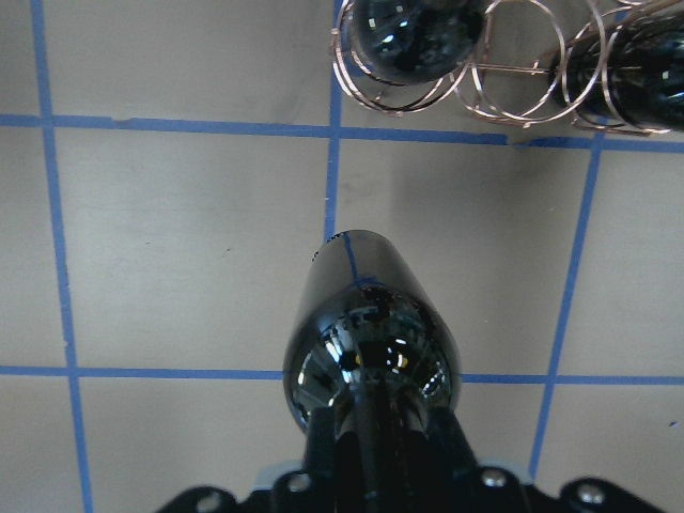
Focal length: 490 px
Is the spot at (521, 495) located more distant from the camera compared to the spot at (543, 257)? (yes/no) No
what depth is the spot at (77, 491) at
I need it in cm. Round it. 52 centimetres
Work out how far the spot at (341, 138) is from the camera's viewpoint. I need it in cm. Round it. 43 centimetres
